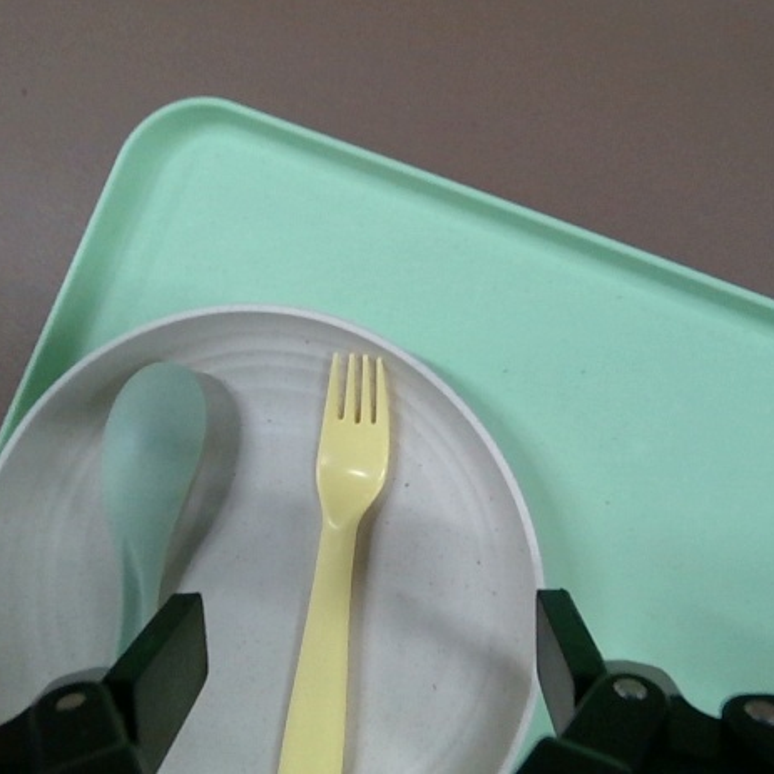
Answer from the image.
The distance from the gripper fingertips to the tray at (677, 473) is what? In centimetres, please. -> The gap between the jaw tips and the tray at (677, 473) is about 12 centimetres.
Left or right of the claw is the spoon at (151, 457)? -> In the photo, the spoon at (151, 457) is found to the left of the gripper.
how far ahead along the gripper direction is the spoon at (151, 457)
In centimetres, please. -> Along the gripper's pointing direction, the spoon at (151, 457) lies ahead of the fingertips by 4 centimetres.
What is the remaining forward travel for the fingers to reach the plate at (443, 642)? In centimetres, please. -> The gripper's remaining advance to be level with the plate at (443, 642) is 5 centimetres.
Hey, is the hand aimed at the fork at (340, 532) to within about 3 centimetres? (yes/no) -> Yes
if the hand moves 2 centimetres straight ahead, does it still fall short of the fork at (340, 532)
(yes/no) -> Yes
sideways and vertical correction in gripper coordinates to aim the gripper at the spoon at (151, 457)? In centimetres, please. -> The in-plane displacement from the gripper axis to the spoon at (151, 457) amounts to 7 centimetres to the left and 3 centimetres up.
